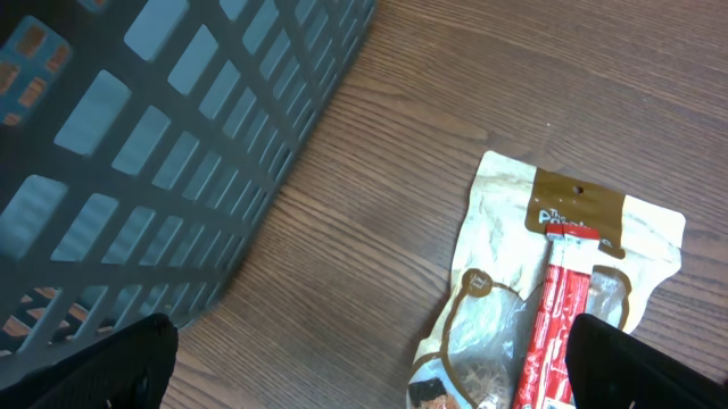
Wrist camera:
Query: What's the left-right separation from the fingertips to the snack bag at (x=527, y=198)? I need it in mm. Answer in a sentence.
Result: Compared with the fingertips, the snack bag at (x=527, y=198) sits off to the side by 128mm to the right.
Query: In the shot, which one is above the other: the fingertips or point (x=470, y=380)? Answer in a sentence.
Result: In the shot, the fingertips are above point (x=470, y=380).
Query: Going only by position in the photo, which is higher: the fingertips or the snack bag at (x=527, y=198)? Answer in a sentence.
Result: The snack bag at (x=527, y=198) is higher in the photo.
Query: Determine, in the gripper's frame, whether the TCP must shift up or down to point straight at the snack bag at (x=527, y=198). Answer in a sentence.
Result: In the gripper's own frame, the vertical direction toward the snack bag at (x=527, y=198) is down.
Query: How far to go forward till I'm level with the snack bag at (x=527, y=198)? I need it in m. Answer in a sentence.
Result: The along-axis distance from the fingertips to the snack bag at (x=527, y=198) works out to 0.194m.
